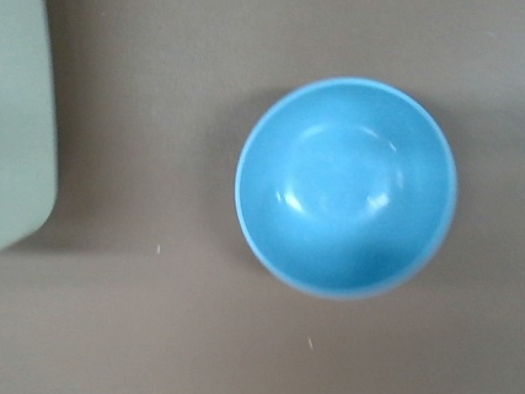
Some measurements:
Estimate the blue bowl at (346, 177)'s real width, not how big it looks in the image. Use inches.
5.4 inches.
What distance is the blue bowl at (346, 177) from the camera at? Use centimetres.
32.3 centimetres.
